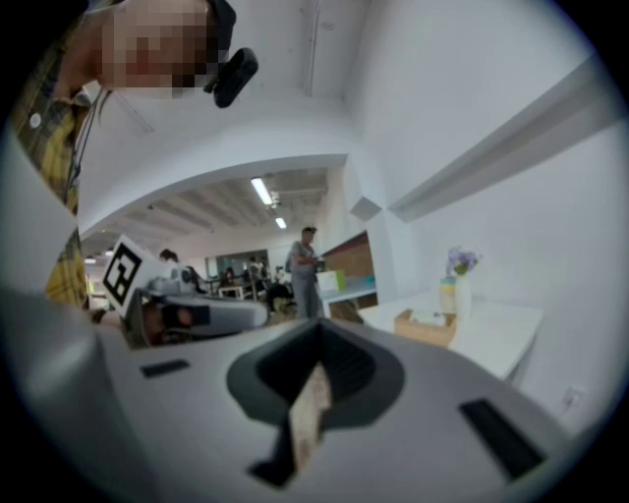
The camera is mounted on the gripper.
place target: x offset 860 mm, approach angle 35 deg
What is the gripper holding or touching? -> It seems to have a thin, flat, light brown piece between its jaws.
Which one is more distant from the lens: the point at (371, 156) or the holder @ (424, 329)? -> The point at (371, 156) sits farther back.
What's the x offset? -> 860 mm
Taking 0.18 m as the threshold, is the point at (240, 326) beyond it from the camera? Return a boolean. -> False
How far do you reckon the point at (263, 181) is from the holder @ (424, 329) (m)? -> My estimate is 3.30 m.
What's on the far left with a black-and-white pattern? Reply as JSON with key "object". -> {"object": "square fiducial marker"}
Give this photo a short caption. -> Wide-angle gripper view of a bright workspace
